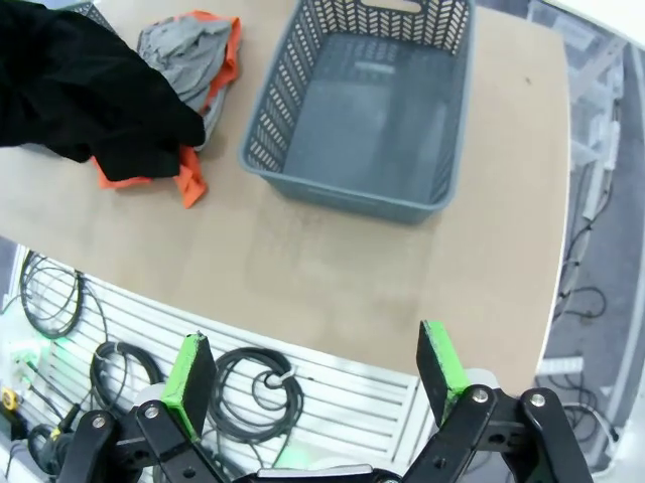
**Between the surface at column 129, row 466 and the surface at column 396, row 162, which is further from where the shot was taken? Answer in a sentence.**
Of the surface at column 396, row 162 and the surface at column 129, row 466, the one sitting further away is the surface at column 396, row 162.

**How far does the camera sit from the surface at column 181, row 359 in centimeters? A rough figure will do. Answer in a sentence.**
The distance between the lens and the surface at column 181, row 359 is 11 centimetres.

**depth of the surface at column 422, row 164
I need it in centimeters. A rough figure will do. Answer in a sentence.**
The surface at column 422, row 164 lies at roughly 46 centimetres from the camera.

**Let me know the depth of the surface at column 590, row 270. I need it in centimeters. A rough figure will do. Answer in a sentence.**
Along the camera's viewing axis, the surface at column 590, row 270 is 119 centimetres out.

**Estimate how far from the lens the surface at column 299, row 201 is. I need it in centimeters. A rough figure will do. Answer in a sentence.**
The distance from the camera to the surface at column 299, row 201 is 48 centimetres.

**Let me know the depth of the surface at column 574, row 223. I need it in centimeters. A rough figure will do. Answer in a sentence.**
In this image, the depth of the surface at column 574, row 223 is roughly 122 centimetres.

